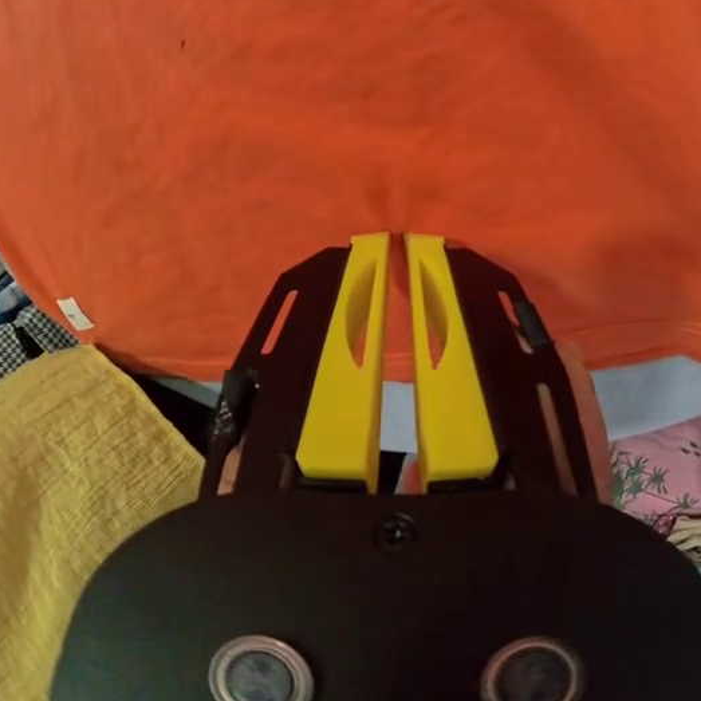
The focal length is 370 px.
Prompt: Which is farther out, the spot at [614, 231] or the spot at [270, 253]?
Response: The spot at [270, 253]

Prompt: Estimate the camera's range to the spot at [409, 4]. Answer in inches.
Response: 5.5 in

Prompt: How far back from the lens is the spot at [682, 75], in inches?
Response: 4.5 in

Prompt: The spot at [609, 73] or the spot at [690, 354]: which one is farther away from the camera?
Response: The spot at [690, 354]

